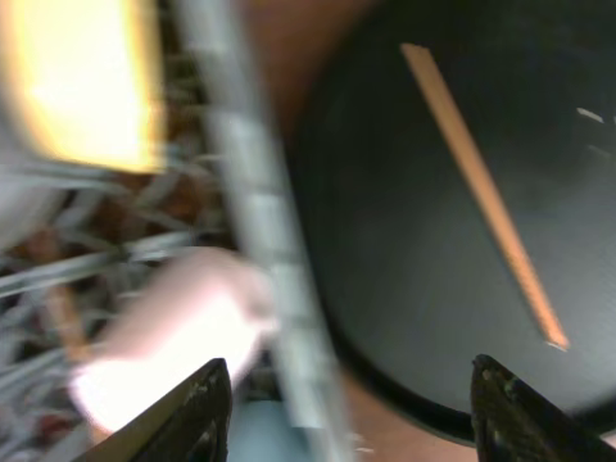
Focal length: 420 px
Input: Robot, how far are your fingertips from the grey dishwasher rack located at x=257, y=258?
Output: 14.9 cm
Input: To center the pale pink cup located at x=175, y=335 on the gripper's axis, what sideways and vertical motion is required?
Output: left by 8.3 cm, down by 5.8 cm
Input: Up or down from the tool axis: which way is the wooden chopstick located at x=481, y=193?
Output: down
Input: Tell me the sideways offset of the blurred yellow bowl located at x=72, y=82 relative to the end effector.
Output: left by 11.2 cm
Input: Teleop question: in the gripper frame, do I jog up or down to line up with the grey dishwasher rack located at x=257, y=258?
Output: down
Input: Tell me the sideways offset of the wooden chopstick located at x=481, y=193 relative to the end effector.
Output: right by 9.3 cm
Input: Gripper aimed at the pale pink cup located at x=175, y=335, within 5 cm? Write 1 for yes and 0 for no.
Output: 0
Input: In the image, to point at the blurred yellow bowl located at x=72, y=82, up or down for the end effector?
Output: up
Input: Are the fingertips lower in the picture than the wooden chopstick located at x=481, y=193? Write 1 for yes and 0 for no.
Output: 1
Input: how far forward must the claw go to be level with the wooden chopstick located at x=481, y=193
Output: 21.4 cm
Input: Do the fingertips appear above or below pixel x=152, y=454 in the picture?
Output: above
